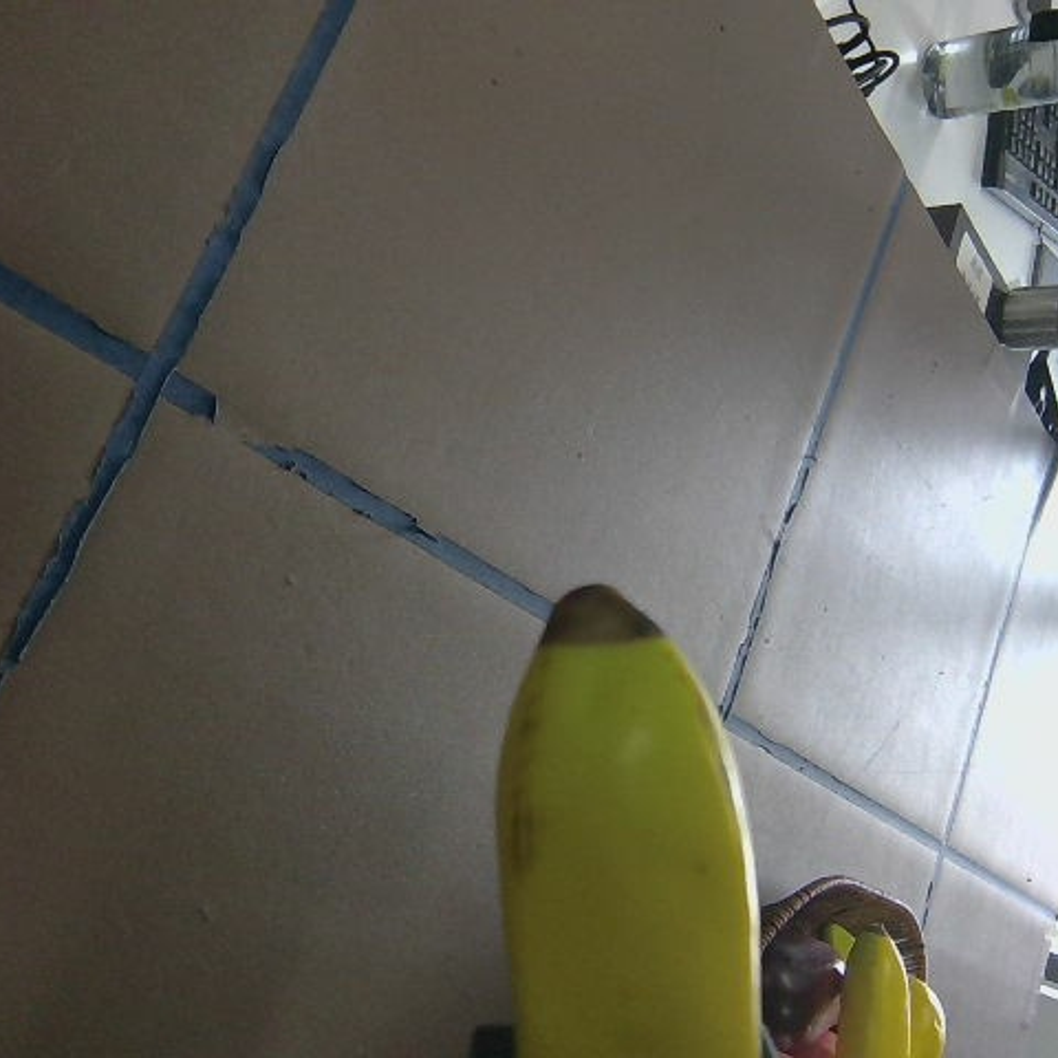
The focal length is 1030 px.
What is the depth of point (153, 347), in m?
0.34
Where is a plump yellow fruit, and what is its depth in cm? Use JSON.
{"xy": [622, 832], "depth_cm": 18.5}
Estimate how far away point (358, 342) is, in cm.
39.7
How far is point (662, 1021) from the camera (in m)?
0.17
